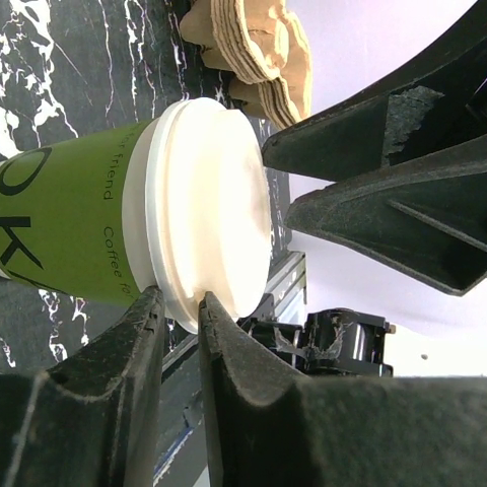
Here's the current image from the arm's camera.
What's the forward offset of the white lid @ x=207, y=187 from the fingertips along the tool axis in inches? 1 in.
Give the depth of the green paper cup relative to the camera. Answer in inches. 6 in.
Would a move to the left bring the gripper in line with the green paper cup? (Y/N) Y.
